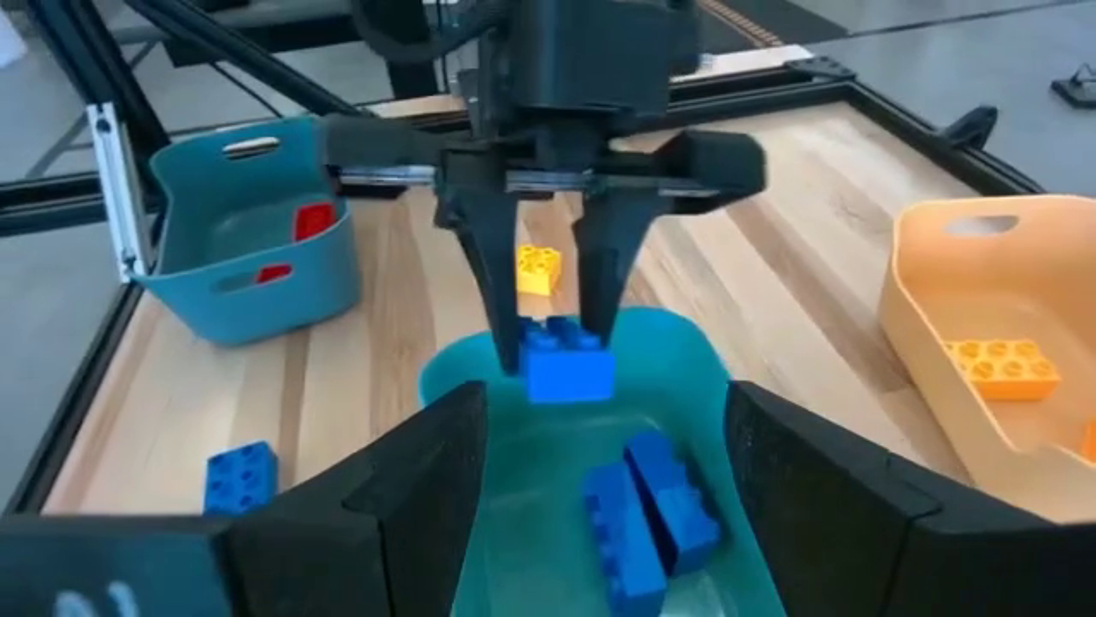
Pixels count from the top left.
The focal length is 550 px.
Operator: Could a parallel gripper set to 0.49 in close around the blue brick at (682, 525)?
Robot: No.
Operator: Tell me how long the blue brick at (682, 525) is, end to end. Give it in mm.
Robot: Approximately 69 mm.
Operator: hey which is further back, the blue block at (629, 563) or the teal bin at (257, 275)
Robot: The teal bin.
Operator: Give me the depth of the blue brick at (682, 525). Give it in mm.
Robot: Approximately 256 mm.
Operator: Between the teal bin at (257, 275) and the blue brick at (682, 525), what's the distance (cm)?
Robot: Approximately 30.1 cm.
